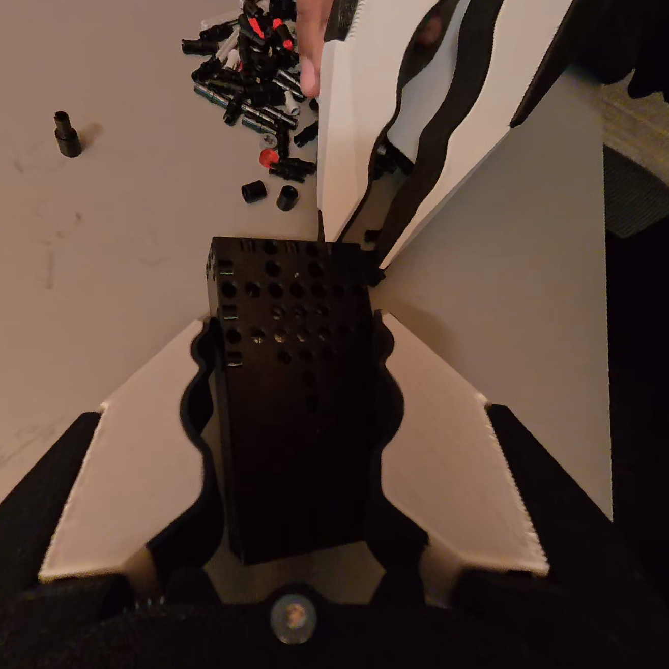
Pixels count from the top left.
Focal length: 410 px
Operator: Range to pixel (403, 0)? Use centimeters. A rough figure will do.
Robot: Approx. 12 cm
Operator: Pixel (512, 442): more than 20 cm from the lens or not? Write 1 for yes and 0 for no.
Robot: 0
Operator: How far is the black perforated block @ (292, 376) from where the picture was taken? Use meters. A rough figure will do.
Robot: Approx. 0.13 m
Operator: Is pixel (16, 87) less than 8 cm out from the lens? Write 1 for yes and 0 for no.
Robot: 0
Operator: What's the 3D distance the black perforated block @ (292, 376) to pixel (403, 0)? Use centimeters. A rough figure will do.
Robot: Approx. 11 cm
